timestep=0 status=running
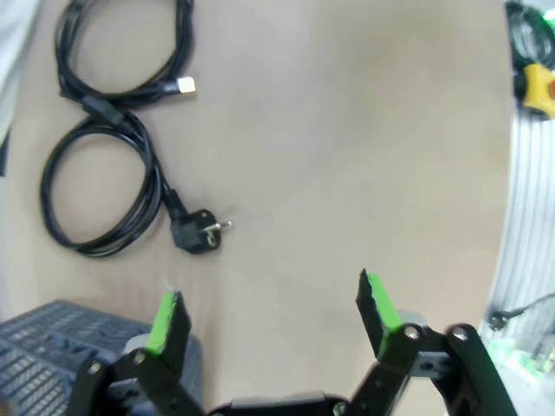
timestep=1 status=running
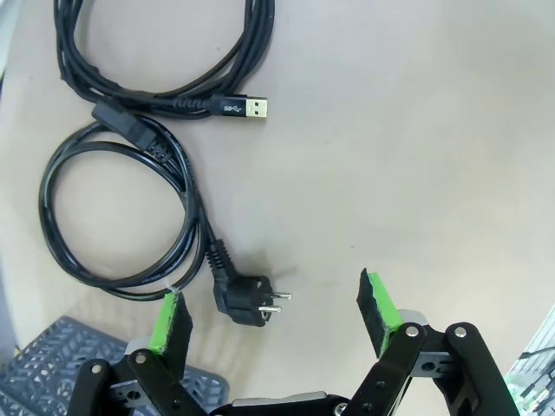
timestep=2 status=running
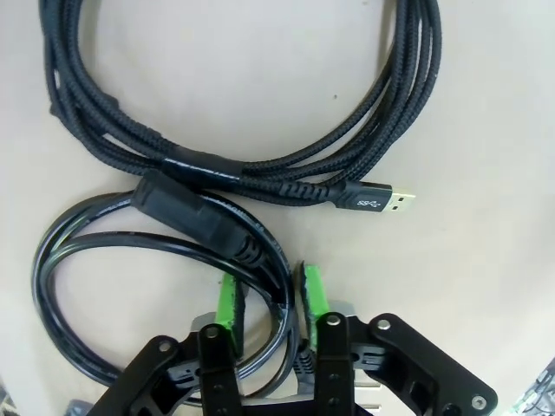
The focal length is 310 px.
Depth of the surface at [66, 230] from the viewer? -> 13.2 cm
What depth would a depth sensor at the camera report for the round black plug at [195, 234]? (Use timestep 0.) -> 26.1 cm
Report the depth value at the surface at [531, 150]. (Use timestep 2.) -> 14.3 cm
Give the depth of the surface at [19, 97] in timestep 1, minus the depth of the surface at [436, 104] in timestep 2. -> 6.8 cm
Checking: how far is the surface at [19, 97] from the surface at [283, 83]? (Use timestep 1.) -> 23.7 cm
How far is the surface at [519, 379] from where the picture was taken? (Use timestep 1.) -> 44.1 cm
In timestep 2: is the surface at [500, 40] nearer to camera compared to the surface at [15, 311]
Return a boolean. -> true
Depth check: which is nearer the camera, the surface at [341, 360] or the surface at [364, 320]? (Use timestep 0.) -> the surface at [364, 320]
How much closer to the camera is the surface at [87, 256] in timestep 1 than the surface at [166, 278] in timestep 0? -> 5.4 cm
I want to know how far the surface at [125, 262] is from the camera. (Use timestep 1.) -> 24.0 cm
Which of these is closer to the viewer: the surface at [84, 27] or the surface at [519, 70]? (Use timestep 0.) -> the surface at [84, 27]
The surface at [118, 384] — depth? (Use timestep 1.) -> 8.3 cm
